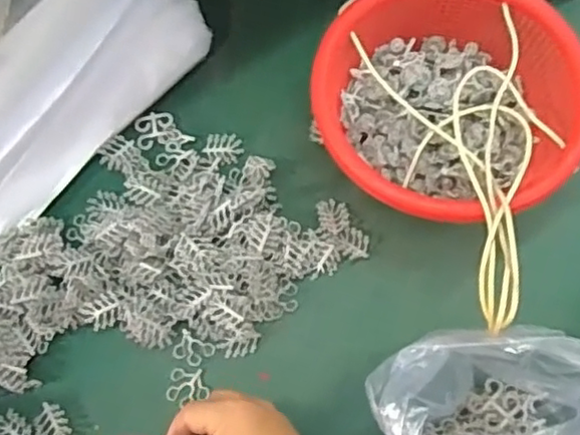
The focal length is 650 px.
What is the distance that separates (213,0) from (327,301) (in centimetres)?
32.6

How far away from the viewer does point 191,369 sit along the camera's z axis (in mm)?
539

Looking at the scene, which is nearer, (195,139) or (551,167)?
(551,167)

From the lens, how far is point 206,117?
2.045 ft

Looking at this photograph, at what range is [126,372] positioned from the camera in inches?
21.27

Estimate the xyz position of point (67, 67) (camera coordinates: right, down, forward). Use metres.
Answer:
(-0.201, -0.135, 0.595)

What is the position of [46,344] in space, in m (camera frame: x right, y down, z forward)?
(-0.207, 0.108, 0.546)

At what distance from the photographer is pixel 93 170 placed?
0.601 m

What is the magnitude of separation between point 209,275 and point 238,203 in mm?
67

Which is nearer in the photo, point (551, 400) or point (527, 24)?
point (551, 400)

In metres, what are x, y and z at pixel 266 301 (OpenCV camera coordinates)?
(-0.020, 0.072, 0.549)

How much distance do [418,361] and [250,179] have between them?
24.7cm

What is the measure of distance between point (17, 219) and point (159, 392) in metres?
0.199

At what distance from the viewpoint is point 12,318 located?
0.549 metres

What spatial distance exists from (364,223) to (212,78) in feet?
0.683

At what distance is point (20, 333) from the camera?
54.9 centimetres

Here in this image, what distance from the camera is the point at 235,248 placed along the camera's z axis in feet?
1.814

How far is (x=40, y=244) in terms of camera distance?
0.548 meters

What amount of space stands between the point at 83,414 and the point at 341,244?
0.260 metres

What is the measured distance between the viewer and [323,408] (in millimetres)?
524
